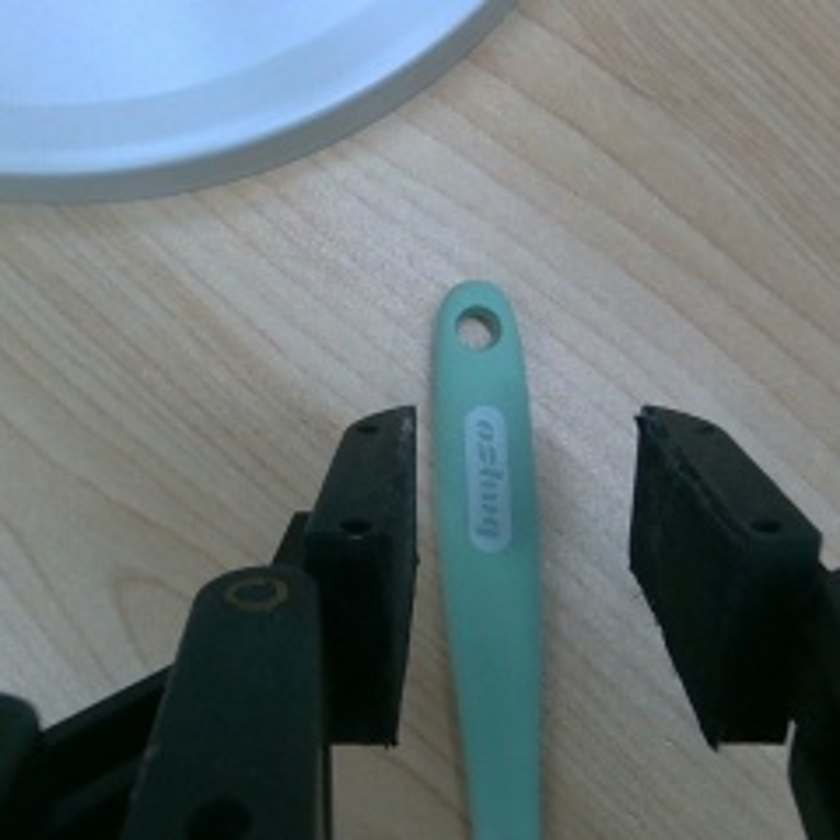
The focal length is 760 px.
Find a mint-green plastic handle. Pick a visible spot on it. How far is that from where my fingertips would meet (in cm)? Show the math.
Where the fingertips would meet: pixel (524, 463), depth ≈ 11.2 cm
Mint-green plastic handle: pixel (484, 418), depth ≈ 13.1 cm
Ahead = object depth − fingertip depth = 13.1 − 11.2 = 1.9 cm
Right of the fingertips ≈ -0.5 cm
Down from the fingertips ≈ -0.7 cm
Total distance = √(ahead² + right² + down²) = √(1.9² + (-0.5)² + (-0.7)²) = 2.1 cm
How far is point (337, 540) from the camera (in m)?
0.071
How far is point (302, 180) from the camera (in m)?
0.138
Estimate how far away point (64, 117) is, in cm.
12.5
